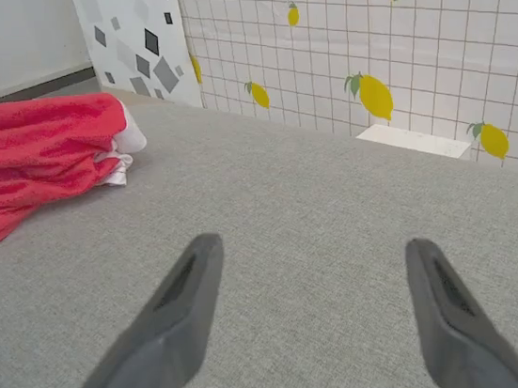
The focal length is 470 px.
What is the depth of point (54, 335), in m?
0.262
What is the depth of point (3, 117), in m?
0.349
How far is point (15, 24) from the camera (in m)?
1.755
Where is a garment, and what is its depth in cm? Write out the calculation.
Location: (21, 156)
Edge pixels: (2, 104), (50, 203)
Size in pixels = √((50 - 2)² + (203 - 104)²) = 110 px
True size ≈ 8.4 cm
Distance = focal length · true size / size in pixels = 470 · 8.4 / 110 = 35.9 cm
